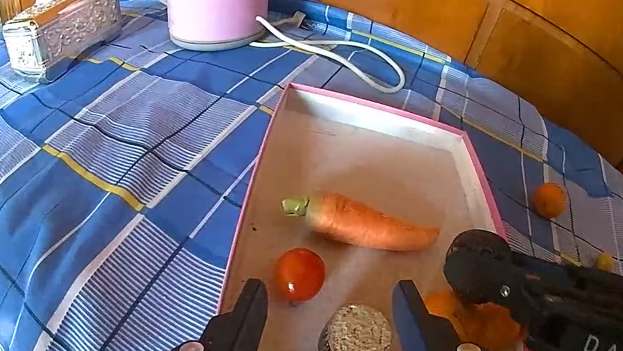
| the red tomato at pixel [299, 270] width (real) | 29 millimetres |
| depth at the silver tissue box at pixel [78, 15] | 295 millimetres |
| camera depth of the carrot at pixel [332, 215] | 201 millimetres |
